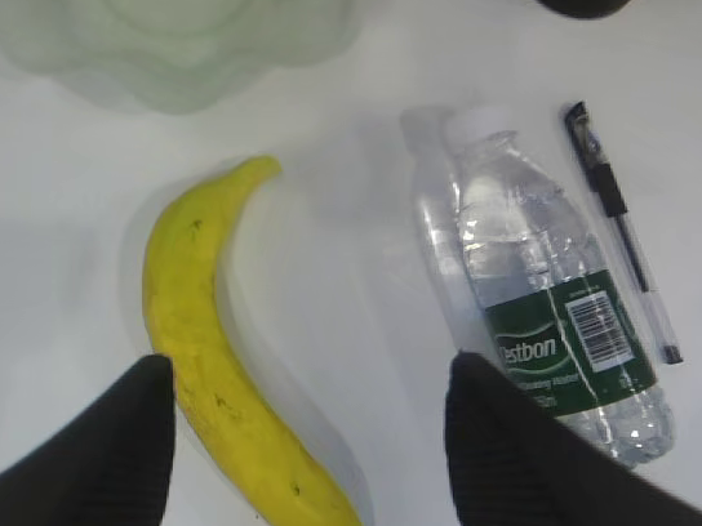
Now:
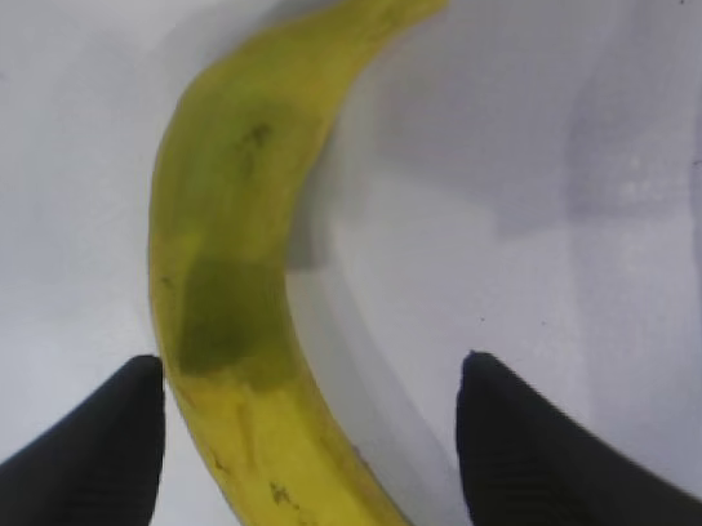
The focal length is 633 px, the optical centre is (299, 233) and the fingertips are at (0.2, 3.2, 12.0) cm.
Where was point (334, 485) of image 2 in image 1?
[250, 397]
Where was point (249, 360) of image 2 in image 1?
[198, 330]
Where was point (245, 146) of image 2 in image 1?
[191, 228]
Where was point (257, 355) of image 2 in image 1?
[202, 328]
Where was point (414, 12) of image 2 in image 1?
[265, 172]
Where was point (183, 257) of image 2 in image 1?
[164, 280]
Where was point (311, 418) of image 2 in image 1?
[233, 362]
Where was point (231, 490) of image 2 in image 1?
[193, 404]
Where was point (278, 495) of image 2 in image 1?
[219, 401]
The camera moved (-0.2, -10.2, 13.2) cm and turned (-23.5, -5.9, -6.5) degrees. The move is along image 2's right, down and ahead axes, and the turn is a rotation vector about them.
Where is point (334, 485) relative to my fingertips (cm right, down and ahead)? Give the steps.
Same point in image 1: (250, 397)
Lens distortion: small
With the camera's turn undone = (250, 397) rotated by (23.5, 5.9, 6.5) degrees = (313, 131)
Shift in y = 131 - 485 = -354 px
Pixels from centre = 131 - 233 = -102 px
Depth = (focal length × move down - pixels from centre × move ahead) / shift = (633 × (-10.2) - (-102) × 13.2) / (-354) = (-6456.6 - (-1346.4)) / (-354) = -5110.2 / (-354) = 14.4 cm
Right of the camera = (x - centre x) × depth / focal length = (334 - 299) × 14.4 / 633 = 0.8 cm
Down from the camera = (y - centre y) × depth / focal length = (485 - 233) × 14.4 / 633 = 5.7 cm
From the fingertips = (right, down, depth) - fingertips = (0.8, 5.7, 14.4) - (0.2, 3.2, 12.0) = (0.6, 2.5, 2.4) cm
Between the fingers? no
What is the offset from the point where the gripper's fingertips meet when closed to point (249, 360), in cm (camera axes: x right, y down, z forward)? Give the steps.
Same point in image 1: (198, 330)
Lens distortion: small
With the camera's turn undone = (198, 330) rotated by (23.5, 5.9, 6.5) degrees = (268, 58)
Shift in y = 58 - 360 = -302 px
Pixels from centre = 58 - 233 = -175 px
Depth = (focal length × move down - pixels from centre × move ahead) / shift = (633 × (-10.2) - (-175) × 13.2) / (-302) = (-6456.6 - (-2310)) / (-302) = -4146.6 / (-302) = 13.7 cm
Right of the camera = (x - centre x) × depth / focal length = (249 - 299) × 13.7 / 633 = -1.1 cm
Down from the camera = (y - centre y) × depth / focal length = (360 - 233) × 13.7 / 633 = 2.7 cm
From the fingertips = (right, down, depth) - fingertips = (-1.1, 2.7, 13.7) - (0.2, 3.2, 12.0) = (-1.3, -0.5, 1.7) cm
Between the fingers? no
